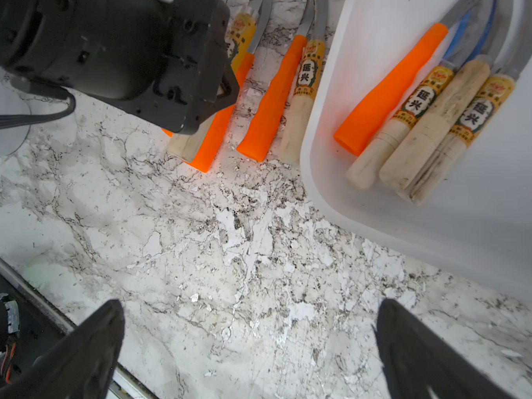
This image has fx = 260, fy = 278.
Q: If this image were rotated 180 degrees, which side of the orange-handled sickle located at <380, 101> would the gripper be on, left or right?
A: right
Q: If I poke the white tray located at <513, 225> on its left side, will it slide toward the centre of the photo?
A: no
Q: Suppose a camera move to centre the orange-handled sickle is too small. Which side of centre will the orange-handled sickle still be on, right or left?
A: right
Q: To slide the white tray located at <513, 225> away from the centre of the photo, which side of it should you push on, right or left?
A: left
